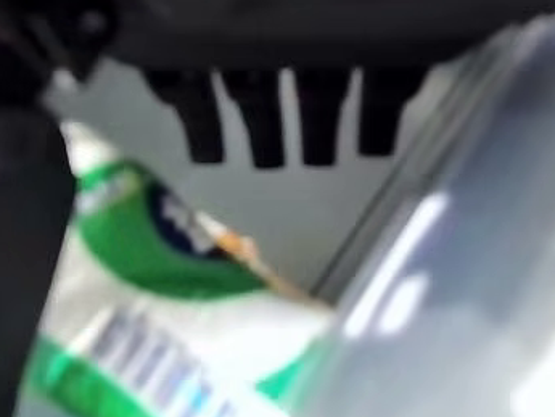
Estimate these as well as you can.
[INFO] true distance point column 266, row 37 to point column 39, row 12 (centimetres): 3.1
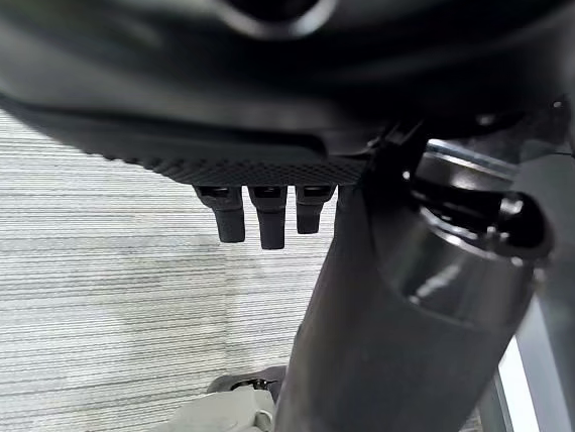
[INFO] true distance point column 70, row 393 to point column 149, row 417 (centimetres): 13.1
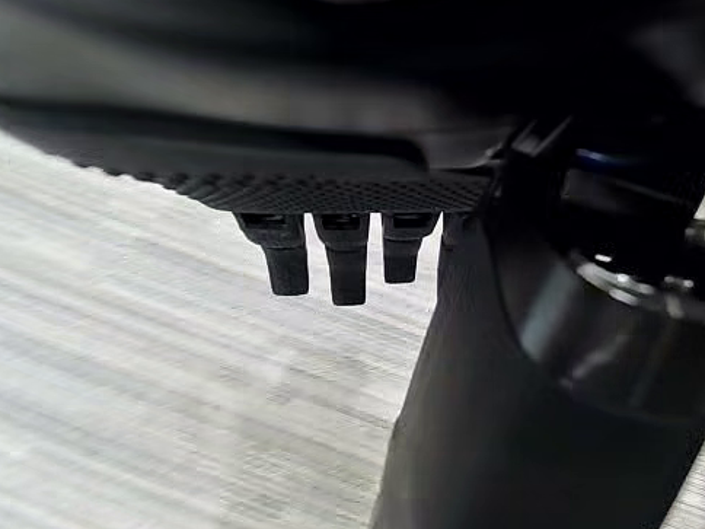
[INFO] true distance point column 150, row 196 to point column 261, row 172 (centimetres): 73.0
